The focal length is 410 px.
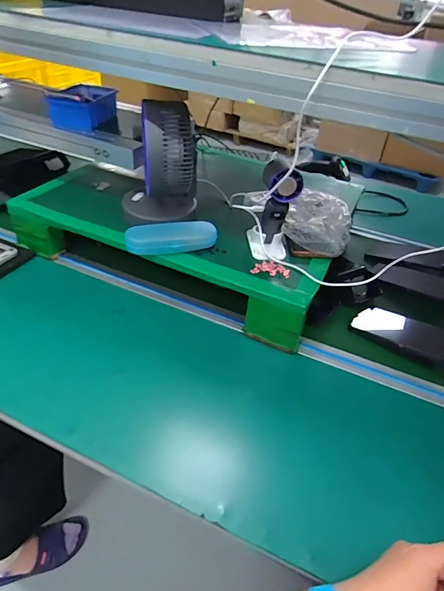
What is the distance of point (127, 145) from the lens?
2.497 ft

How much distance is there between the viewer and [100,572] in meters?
1.06

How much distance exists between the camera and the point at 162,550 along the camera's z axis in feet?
3.62

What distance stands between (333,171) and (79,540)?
120.0 centimetres

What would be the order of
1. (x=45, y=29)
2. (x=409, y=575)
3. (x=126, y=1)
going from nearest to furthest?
(x=409, y=575) → (x=45, y=29) → (x=126, y=1)

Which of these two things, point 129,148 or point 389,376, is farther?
point 129,148

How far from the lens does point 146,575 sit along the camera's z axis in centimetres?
108.5

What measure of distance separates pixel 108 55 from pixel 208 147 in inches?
18.28

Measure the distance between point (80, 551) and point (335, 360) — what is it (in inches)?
33.93

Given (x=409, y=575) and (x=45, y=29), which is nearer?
(x=409, y=575)

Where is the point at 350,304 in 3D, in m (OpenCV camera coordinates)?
(0.236, 0.015, 0.743)

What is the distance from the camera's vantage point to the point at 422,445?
62.8 cm

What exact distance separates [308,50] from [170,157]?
269 millimetres

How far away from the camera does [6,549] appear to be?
97.0cm

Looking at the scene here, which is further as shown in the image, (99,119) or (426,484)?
(99,119)

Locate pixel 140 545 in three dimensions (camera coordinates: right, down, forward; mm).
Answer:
(-212, 654, 1102)

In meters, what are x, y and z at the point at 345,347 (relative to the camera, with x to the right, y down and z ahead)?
(0.206, 0.085, 0.677)

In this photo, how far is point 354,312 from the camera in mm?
749

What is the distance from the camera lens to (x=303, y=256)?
70.5cm

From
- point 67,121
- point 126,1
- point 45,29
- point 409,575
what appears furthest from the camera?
point 67,121

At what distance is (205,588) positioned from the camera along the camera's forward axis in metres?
1.08

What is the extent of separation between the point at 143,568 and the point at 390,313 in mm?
914

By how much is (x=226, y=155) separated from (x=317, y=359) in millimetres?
614
